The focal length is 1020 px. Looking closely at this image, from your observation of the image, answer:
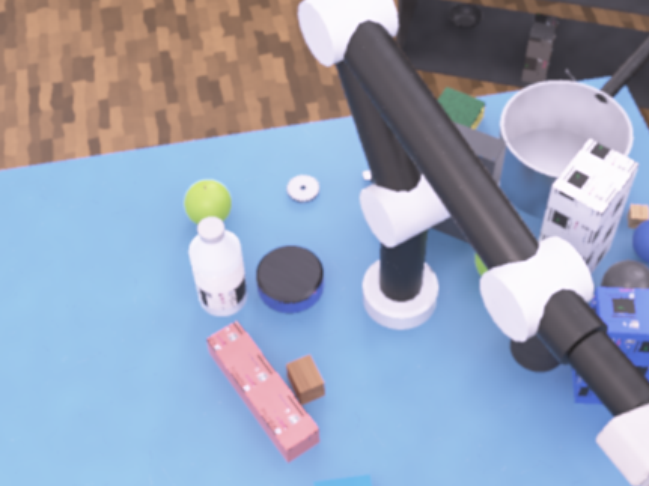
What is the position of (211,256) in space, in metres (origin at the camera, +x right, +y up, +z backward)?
(-0.131, -0.015, -1.193)

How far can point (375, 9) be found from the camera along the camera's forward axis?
3.332 ft

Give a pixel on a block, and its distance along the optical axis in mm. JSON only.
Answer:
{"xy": [306, 379], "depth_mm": 1193}

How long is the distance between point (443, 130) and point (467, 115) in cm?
46.5

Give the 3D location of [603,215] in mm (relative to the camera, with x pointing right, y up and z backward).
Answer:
(316, 31, -1158)

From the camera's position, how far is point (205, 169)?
55.93 inches

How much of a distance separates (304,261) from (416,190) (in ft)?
0.78

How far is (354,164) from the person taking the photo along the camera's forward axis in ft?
4.66

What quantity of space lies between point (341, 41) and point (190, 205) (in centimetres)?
39.8

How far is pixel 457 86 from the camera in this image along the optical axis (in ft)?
8.91

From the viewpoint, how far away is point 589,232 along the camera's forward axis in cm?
118.3

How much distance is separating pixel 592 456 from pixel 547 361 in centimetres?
11.8

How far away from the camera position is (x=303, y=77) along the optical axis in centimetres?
274.8

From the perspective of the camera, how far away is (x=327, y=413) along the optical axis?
1.20 metres

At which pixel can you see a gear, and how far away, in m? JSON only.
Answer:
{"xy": [300, 193], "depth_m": 1.383}

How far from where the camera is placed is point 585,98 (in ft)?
4.54
